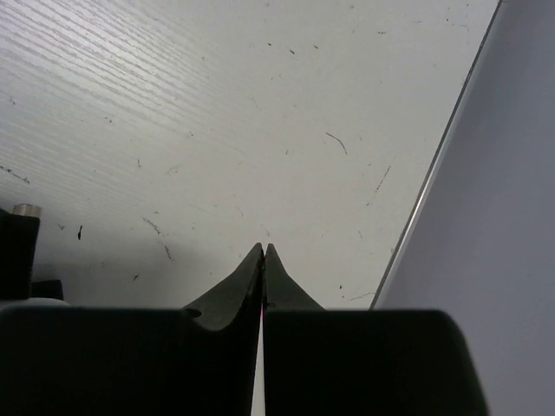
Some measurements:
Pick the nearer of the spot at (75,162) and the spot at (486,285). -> That would be the spot at (75,162).
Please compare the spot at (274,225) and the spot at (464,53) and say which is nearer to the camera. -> The spot at (274,225), it seems.
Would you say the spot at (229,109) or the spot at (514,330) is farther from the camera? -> That's the spot at (514,330).
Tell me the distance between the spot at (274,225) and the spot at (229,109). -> About 0.095 m.
